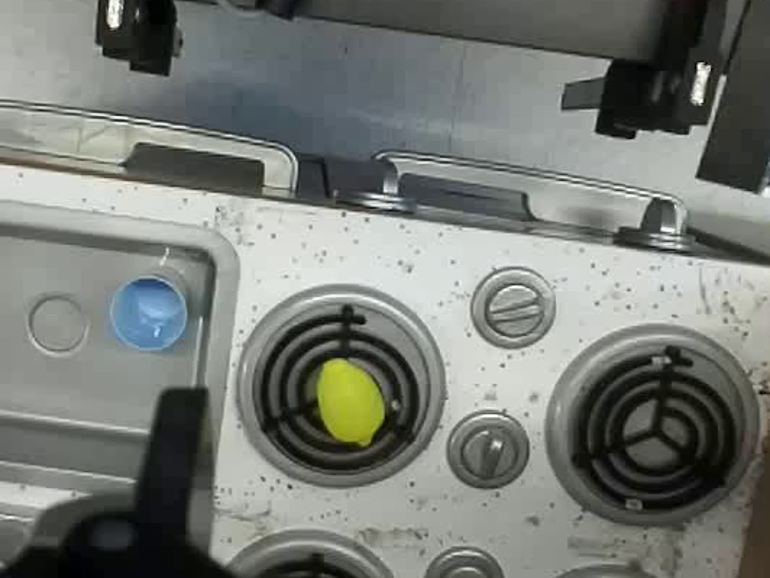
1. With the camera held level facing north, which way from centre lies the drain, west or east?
West
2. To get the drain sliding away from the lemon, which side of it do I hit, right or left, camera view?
Right
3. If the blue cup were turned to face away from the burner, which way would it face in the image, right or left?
Left
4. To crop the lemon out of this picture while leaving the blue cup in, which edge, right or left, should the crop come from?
Right
